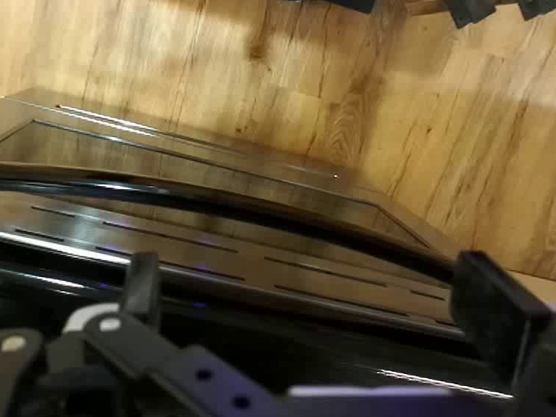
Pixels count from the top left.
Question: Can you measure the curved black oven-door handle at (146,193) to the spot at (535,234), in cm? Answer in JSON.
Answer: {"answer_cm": 135.9}

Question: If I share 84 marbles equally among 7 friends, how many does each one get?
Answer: Each friend gets 12 marbles.

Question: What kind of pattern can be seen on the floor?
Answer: Wood grain with darker streaks

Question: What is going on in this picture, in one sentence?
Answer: A camera looks down past dark gripper parts at the front of an oven with a long curved handle, with a wood-look floor beyond it.

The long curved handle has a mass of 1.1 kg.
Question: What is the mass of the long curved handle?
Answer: 1.1 kg

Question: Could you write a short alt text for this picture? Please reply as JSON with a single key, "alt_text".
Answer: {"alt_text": "Close view from above of an oven door with a curved dark handle, over a wood-look floor, with dark gripper parts at the edge"}

